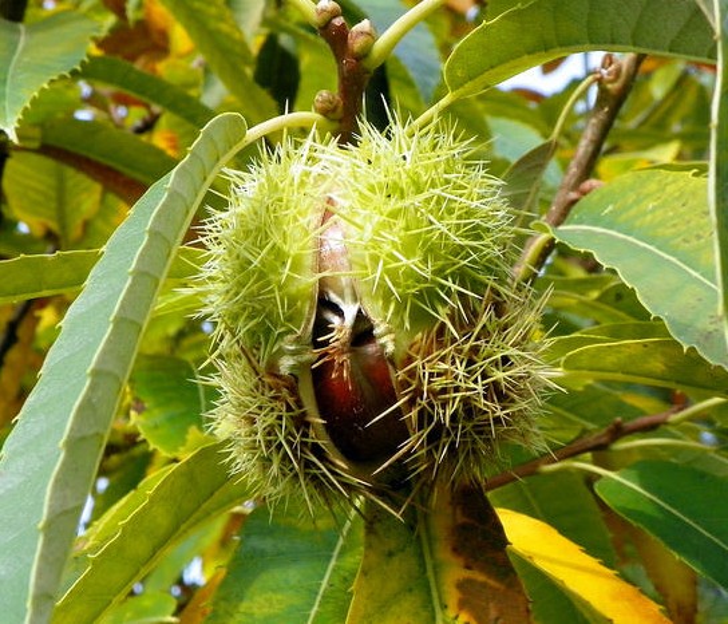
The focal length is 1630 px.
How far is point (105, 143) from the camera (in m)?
0.493
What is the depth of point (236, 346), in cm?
33.3
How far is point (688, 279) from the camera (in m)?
0.341
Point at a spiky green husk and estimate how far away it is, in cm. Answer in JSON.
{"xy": [400, 292], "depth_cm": 32.4}
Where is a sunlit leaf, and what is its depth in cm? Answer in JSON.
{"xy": [657, 249], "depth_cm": 35.2}
